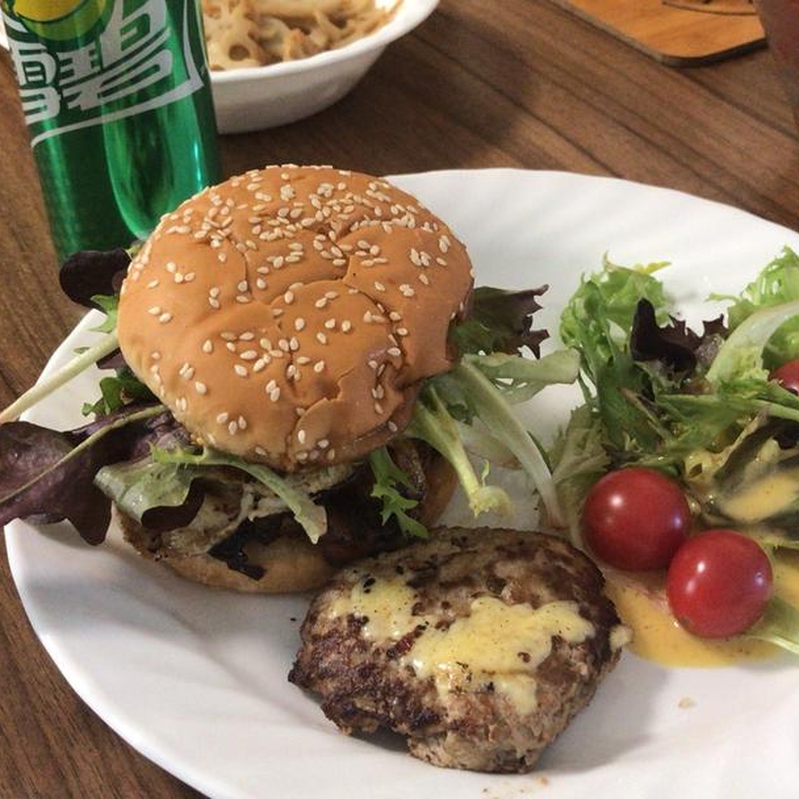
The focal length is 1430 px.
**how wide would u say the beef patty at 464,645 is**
3.3 inches

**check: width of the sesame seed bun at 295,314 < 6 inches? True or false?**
true

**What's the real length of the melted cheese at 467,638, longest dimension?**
2.5 inches

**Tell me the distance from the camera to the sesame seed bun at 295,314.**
15.3 inches

